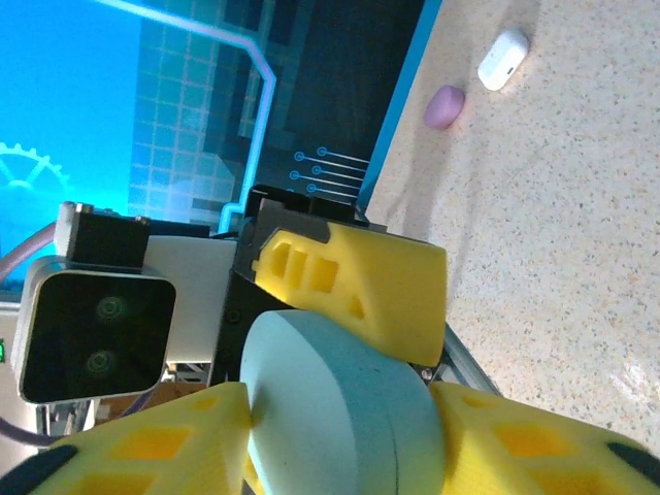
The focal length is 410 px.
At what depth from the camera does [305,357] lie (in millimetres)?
80

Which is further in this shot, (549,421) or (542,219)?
(542,219)

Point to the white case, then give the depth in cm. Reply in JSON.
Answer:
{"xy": [504, 58], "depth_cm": 42.5}

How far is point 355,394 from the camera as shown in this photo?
71 millimetres

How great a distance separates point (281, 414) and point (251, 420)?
1.7 centimetres

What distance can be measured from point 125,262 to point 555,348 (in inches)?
13.78

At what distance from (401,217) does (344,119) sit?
0.750 feet

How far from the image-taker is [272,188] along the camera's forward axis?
0.161 metres

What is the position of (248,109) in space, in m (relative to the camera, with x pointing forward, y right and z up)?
(0.674, -0.140, 0.238)

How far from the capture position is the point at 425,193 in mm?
567

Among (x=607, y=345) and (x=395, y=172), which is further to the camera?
(x=395, y=172)

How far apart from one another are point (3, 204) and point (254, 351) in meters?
0.758

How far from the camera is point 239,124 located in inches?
26.89

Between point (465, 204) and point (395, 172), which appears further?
point (395, 172)

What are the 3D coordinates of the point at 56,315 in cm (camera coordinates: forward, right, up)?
(11.6, -8.0, -1.8)

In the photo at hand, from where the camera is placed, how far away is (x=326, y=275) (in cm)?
10.3

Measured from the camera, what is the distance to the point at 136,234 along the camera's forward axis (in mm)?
137

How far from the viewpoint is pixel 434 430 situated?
7.5 cm
